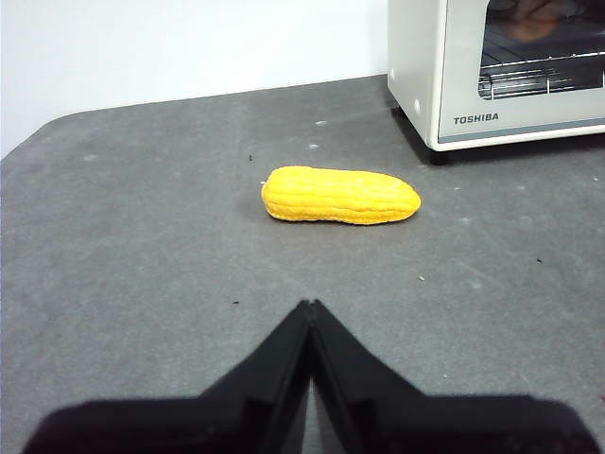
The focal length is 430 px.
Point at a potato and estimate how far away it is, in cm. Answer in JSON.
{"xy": [532, 21], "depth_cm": 35.1}
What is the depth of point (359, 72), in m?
0.747
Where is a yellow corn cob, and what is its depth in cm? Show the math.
Location: (340, 194)
Edge pixels: (261, 191), (420, 200)
Size in pixels = √((420 - 261)² + (200 - 191)²) = 159 px
Real size ≈ 13.6 cm
Distance = focal length · real size / size in pixels = 430 · 13.6 / 159 = 36.8 cm
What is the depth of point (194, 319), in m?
0.296
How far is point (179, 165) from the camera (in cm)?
51.0
